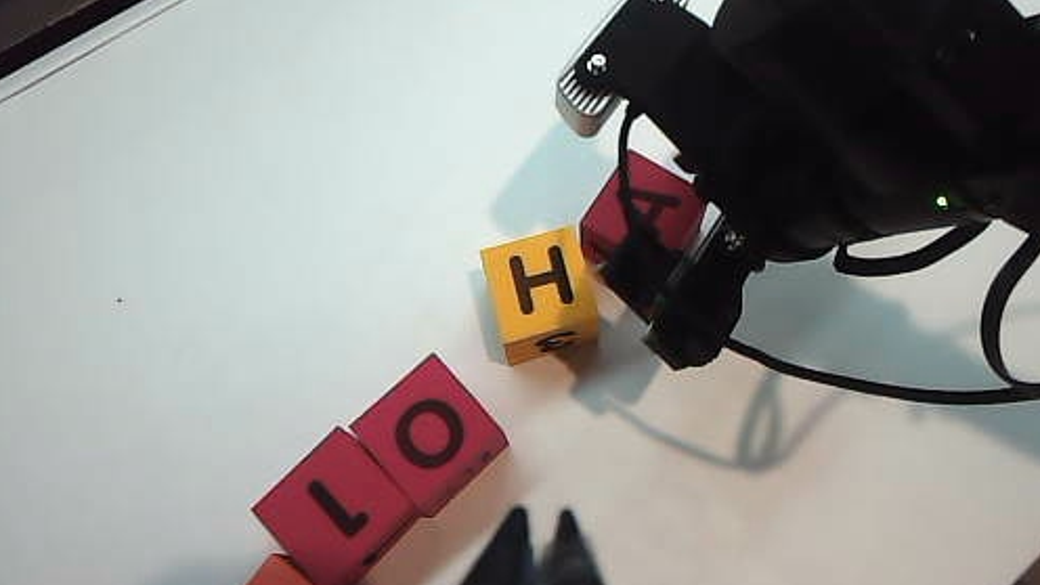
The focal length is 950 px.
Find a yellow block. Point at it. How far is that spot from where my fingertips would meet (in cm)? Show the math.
Where the fingertips would meet: at (539, 547), depth: about 9.5 cm
Yellow block: at (542, 290), depth: about 47.8 cm
Ahead = object depth - fingertip depth = 47.8 - 9.5 = 38.3 cm
Right of the fingertips: about -3.6 cm
Down from the fingertips: about 2.5 cm
Distance = sqrt(ahead^2 + right^2 + down^2) = sqrt(38.3^2 + (-3.6)^2 + 2.5^2) = 38.5 cm
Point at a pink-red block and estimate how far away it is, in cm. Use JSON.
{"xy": [667, 200], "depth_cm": 47.2}
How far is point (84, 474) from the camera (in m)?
0.48
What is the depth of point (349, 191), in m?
0.55
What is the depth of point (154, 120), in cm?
56.5
